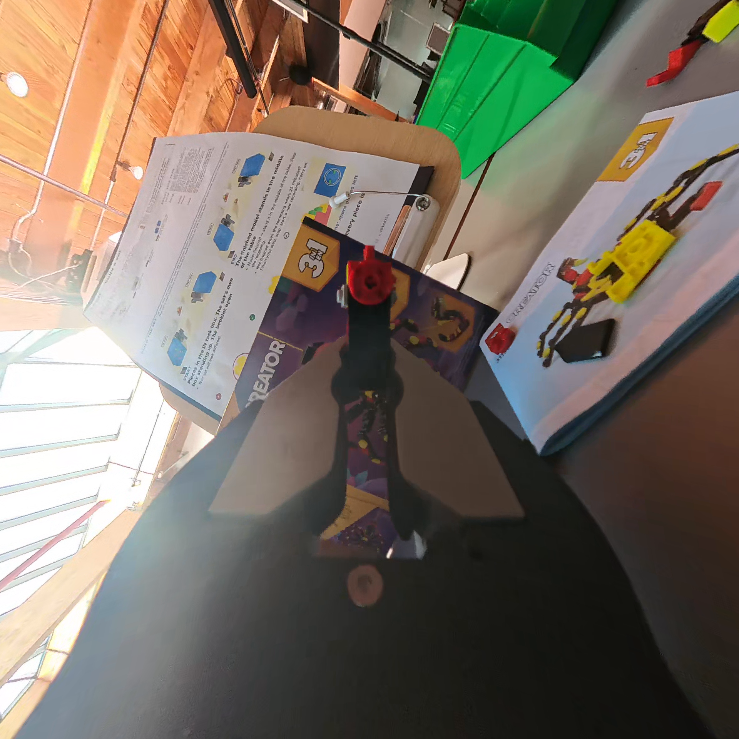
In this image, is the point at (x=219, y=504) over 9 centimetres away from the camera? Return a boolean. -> False
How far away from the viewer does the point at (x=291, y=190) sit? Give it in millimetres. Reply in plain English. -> The z-distance from the camera to the point at (x=291, y=190) is 307 millimetres.
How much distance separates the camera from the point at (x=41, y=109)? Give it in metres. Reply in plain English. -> The point at (x=41, y=109) is at a depth of 2.333 metres.
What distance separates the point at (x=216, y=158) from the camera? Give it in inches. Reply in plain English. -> Looking through the camera, the point at (x=216, y=158) is about 13.8 inches away.
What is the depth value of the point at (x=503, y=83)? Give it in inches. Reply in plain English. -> The camera is separated from the point at (x=503, y=83) by 10.4 inches.
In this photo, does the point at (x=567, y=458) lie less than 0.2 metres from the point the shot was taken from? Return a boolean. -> True
